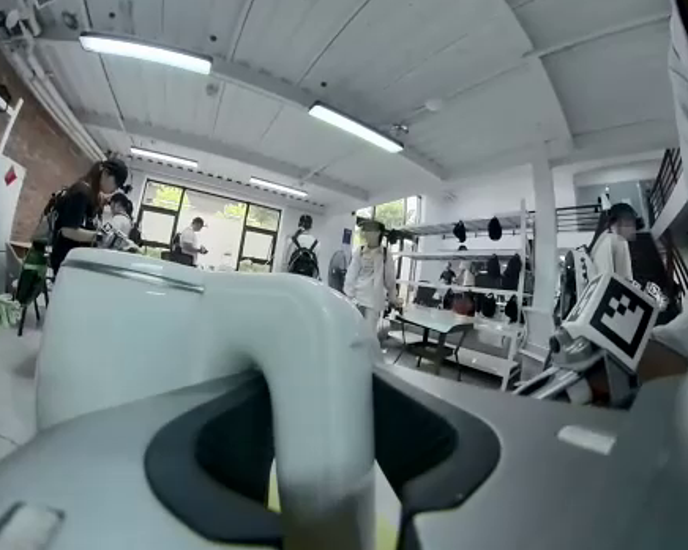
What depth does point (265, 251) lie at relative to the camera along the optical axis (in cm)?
474.7

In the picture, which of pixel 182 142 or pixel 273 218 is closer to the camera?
pixel 182 142

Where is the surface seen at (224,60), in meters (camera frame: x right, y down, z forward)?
(-1.065, -2.002, 1.541)

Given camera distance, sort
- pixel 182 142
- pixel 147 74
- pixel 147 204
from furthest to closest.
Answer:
1. pixel 147 204
2. pixel 182 142
3. pixel 147 74

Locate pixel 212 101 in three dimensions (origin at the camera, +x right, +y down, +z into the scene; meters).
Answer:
(-1.536, -2.074, 2.149)

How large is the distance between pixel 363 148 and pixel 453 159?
4.372ft

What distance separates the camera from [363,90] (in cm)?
201.1

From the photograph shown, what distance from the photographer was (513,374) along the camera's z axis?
89.57 inches

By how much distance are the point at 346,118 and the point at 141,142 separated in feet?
12.06

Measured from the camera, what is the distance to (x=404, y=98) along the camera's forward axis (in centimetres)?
206.5

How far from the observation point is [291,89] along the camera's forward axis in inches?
76.51

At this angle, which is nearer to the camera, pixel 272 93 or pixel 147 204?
pixel 272 93

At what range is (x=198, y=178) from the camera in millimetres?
4125

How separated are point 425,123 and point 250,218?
3662 mm

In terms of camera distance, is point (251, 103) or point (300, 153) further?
point (300, 153)

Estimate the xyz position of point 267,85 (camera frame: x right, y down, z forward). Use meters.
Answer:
(-0.697, -1.817, 1.801)

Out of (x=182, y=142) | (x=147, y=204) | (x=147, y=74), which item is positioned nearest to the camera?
(x=147, y=74)

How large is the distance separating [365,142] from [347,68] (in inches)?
50.43

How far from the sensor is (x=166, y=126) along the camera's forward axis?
2.56m

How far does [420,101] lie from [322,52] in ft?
3.66

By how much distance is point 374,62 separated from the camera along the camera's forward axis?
5.354 ft

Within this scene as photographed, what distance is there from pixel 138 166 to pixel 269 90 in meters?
3.98

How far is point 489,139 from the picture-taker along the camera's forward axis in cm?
249.8
